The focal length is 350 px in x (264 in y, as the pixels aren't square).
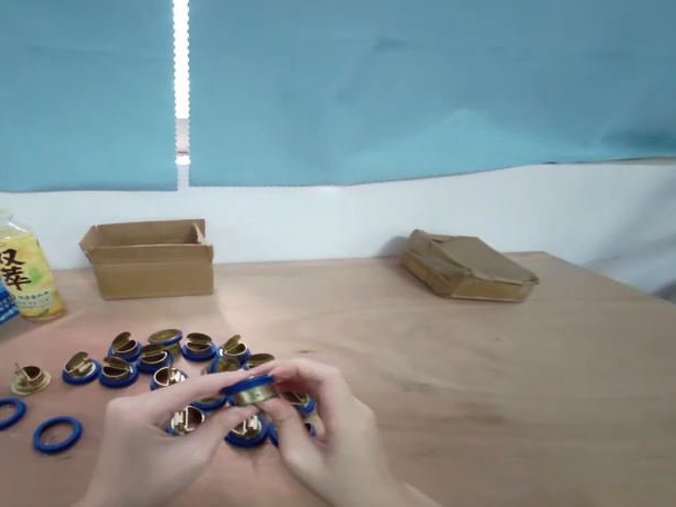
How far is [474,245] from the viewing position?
0.70 metres

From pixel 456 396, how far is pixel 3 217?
56.5 cm

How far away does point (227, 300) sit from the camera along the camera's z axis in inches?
20.16

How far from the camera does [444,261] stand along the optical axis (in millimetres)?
625

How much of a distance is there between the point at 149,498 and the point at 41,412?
0.21 metres

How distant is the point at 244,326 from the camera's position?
45.4cm

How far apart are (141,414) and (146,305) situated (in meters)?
0.35

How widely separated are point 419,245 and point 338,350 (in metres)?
0.31

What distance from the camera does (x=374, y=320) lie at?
1.725 ft

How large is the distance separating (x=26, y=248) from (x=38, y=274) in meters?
0.05

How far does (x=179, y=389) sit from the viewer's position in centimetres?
18.5

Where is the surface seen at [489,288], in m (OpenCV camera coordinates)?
(0.201, 0.070, 0.601)

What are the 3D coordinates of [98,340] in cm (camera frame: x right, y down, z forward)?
(-30.2, 14.7, 37.4)

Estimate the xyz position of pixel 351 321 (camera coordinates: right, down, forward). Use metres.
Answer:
(0.018, 0.125, 0.512)

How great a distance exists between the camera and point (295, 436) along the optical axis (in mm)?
218

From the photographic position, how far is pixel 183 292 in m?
0.49

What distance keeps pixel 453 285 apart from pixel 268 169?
35.6 centimetres

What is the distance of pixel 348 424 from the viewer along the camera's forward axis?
0.696ft
